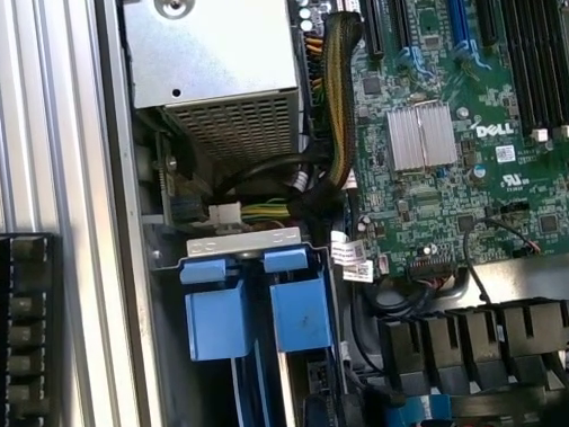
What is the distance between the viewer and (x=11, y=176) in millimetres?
341

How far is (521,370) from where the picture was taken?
0.718 ft

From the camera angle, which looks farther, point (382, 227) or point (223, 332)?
point (382, 227)

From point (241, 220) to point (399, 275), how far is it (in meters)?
0.129

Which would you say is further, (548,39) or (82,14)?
(82,14)

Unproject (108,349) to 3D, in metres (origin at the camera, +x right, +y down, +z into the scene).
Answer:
(-0.131, 0.101, 0.327)

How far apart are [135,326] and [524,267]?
0.944ft

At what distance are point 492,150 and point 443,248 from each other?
0.078m

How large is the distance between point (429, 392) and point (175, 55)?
194 mm

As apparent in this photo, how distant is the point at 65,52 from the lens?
0.352 meters

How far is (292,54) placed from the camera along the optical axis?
0.555 feet

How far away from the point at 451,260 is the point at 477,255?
2.1 cm

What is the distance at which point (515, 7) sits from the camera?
0.317 m

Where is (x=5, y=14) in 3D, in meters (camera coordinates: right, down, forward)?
(-0.216, -0.154, 0.356)

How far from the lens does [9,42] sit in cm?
35.3

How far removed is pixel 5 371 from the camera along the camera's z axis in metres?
0.293

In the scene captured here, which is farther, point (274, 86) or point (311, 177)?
point (311, 177)

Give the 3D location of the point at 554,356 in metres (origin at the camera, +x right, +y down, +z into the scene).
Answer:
(0.140, 0.074, 0.220)

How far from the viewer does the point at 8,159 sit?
1.125ft

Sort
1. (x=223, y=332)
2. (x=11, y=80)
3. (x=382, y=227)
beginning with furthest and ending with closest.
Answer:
(x=11, y=80) → (x=382, y=227) → (x=223, y=332)

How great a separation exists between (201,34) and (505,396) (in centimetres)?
21.5

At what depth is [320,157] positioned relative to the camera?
0.787 feet

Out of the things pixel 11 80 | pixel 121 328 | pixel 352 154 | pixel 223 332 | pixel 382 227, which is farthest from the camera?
pixel 11 80
